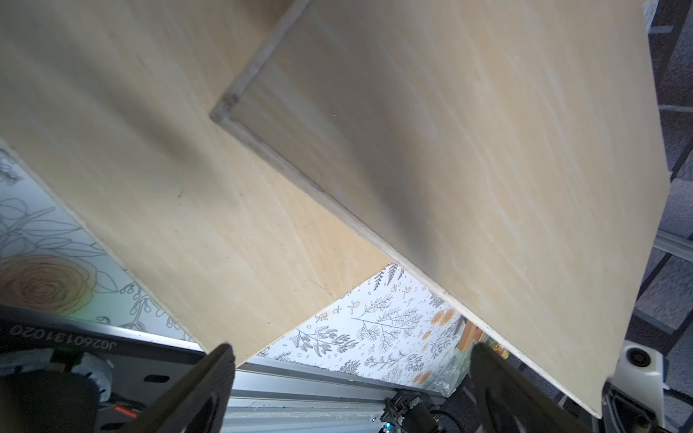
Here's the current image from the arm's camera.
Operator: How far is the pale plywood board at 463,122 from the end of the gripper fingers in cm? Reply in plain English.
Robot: Close to 9.9 cm.
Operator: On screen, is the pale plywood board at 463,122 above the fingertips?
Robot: Yes.
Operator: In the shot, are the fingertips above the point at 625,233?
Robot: No.
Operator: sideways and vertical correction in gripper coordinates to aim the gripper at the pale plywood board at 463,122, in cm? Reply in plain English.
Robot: You'd move 4.7 cm right and 7.4 cm up.
